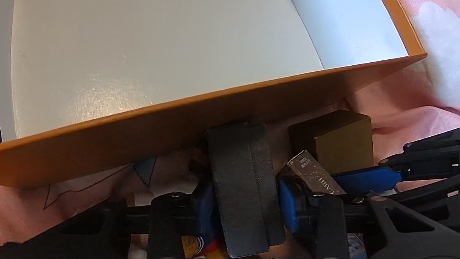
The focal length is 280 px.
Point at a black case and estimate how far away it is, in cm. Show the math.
Pixel: (243, 192)
Endpoints: (233, 125), (258, 254)
Apparent size = sqrt((258 - 233)**2 + (254 - 125)**2) = 131 px
Physical size ~ 6.9 cm
Depth = focal length * physical size / apparent size = 280 * 6.9 / 131 = 14.7 cm
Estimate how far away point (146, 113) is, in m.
0.083
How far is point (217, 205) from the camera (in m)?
0.139
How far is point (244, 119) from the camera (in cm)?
15.7
